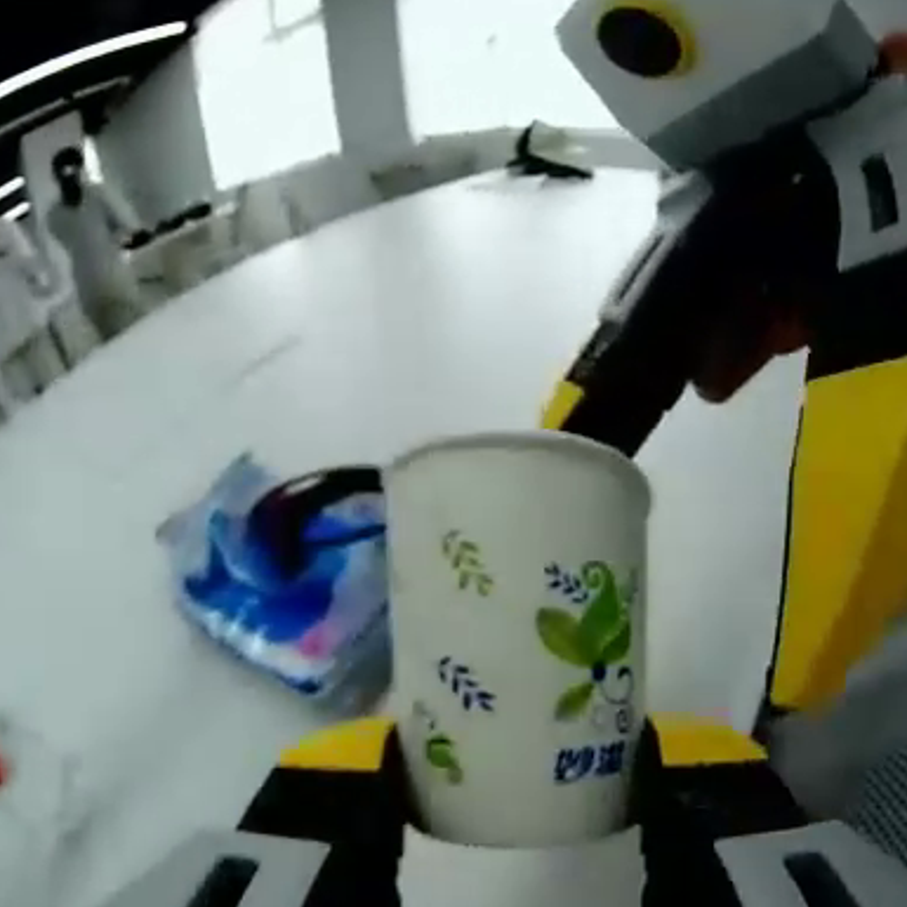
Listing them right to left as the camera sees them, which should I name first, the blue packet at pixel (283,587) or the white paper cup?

The white paper cup.

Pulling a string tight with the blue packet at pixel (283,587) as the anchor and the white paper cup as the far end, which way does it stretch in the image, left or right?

Right.

